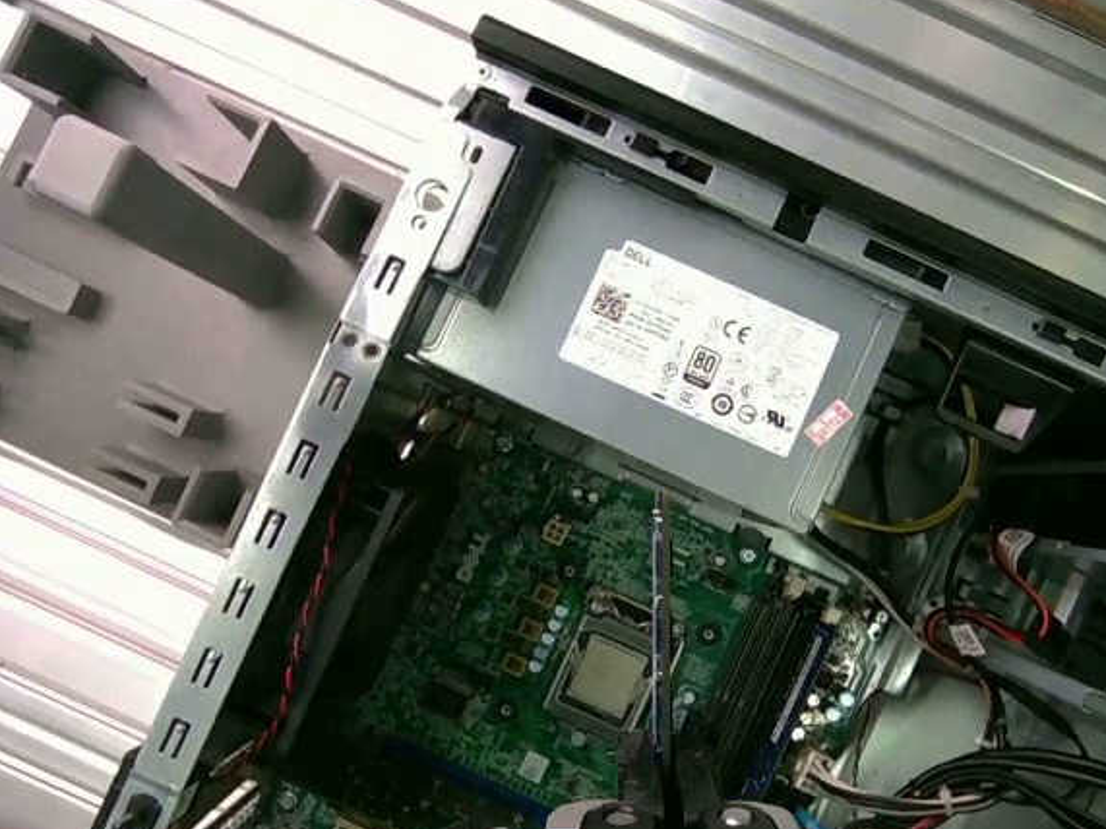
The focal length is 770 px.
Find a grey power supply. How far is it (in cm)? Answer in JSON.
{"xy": [653, 324], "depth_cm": 23.8}
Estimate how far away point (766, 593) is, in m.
0.369
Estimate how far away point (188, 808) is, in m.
0.238
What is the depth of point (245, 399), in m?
0.387
